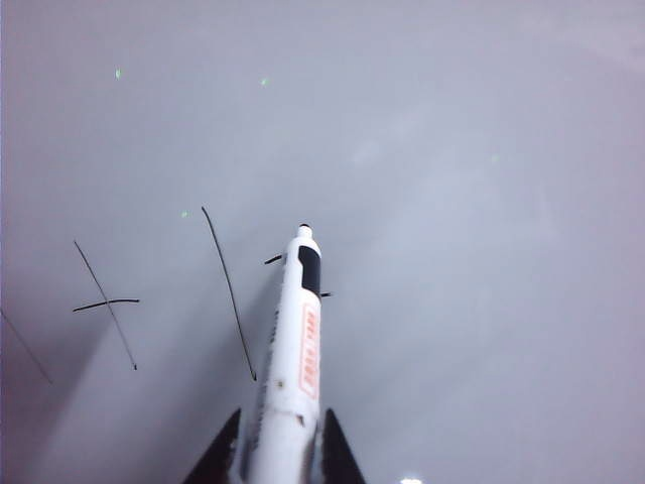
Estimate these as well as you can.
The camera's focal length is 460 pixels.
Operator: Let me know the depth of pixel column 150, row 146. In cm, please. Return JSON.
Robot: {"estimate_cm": 24.9}
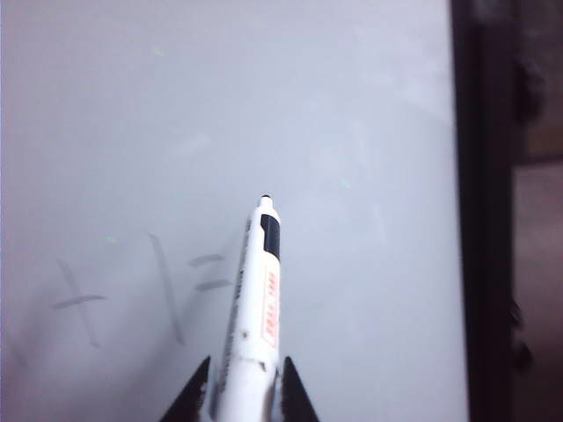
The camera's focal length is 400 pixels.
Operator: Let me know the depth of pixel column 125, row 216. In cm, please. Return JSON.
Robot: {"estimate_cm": 37.0}
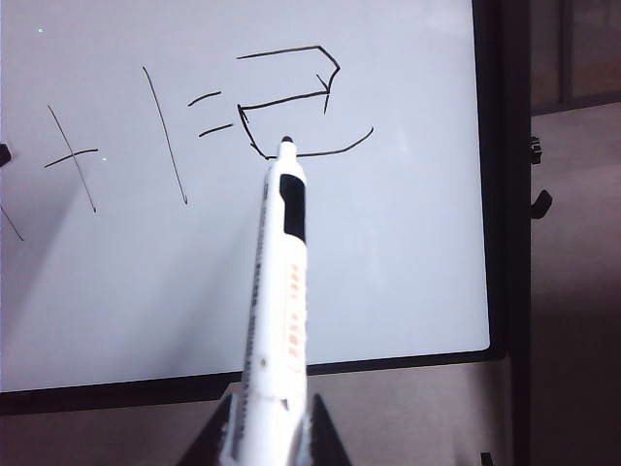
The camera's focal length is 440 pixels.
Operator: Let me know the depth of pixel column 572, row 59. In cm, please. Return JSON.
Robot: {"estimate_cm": 254.0}
